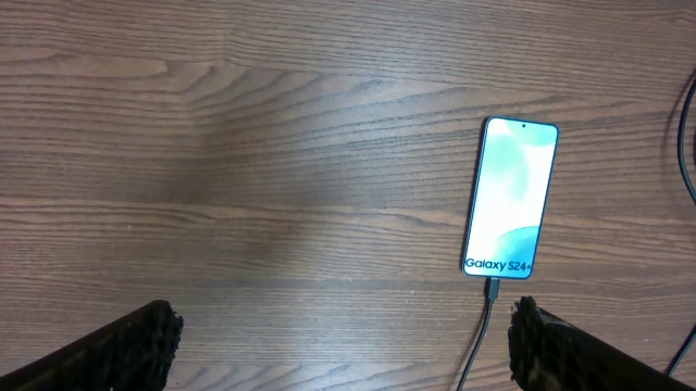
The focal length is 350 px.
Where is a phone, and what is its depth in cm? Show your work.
Location: (518, 141)
Edges: (496, 276), (523, 121)
Apparent span = √((523 - 496)² + (276 - 121)²) = 157 px
Physical span ≈ 15.4 cm
Distance = focal length · physical span / apparent span = 350 · 15.4 / 157 = 34.3 cm
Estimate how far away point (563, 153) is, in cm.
35.4
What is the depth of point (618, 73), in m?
0.348
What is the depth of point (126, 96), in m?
0.299
